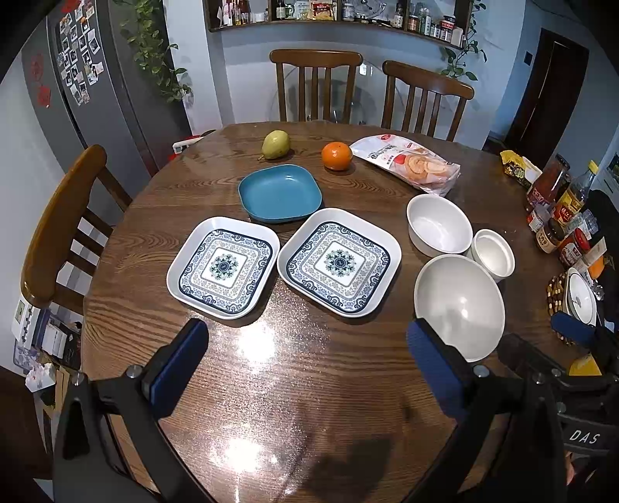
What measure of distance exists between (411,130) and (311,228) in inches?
41.44

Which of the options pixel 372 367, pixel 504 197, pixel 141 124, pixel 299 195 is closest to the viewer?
pixel 372 367

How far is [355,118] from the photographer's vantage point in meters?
1.256

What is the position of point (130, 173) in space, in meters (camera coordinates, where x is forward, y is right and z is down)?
(0.935, -0.951, -0.426)

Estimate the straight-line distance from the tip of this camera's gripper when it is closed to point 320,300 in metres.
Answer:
0.164

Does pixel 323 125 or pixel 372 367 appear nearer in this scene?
pixel 372 367

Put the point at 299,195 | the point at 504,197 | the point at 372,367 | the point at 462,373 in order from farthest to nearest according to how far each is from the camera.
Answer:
the point at 504,197 → the point at 299,195 → the point at 372,367 → the point at 462,373

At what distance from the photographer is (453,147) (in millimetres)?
543

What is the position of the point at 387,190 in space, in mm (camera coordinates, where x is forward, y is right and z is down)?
(420, 144, -119)

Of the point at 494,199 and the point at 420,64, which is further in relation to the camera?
the point at 420,64

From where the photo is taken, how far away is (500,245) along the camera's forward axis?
28.9cm

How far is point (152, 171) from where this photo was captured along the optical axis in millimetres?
985

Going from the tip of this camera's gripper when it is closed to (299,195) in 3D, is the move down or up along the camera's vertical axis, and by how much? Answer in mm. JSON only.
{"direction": "up", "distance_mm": 134}

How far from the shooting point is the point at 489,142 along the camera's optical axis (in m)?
1.911

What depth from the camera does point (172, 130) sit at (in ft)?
3.507

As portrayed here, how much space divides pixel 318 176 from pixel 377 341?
31.2cm

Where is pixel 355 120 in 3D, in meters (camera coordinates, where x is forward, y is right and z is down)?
(1.268, 0.269, -0.816)

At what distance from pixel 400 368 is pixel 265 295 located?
0.196 metres

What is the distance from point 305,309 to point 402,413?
0.180 meters

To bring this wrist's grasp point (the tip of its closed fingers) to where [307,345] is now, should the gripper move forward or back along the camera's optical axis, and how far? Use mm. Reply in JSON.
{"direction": "forward", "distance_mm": 138}

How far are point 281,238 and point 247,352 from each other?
0.172 meters

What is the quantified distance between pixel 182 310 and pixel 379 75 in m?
1.407

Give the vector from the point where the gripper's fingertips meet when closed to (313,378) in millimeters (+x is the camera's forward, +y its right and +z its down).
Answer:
(115, 3, 107)

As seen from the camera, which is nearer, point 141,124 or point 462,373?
point 462,373

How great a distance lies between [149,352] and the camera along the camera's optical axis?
0.820 feet

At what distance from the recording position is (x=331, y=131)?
54.2cm

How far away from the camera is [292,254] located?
0.330 meters
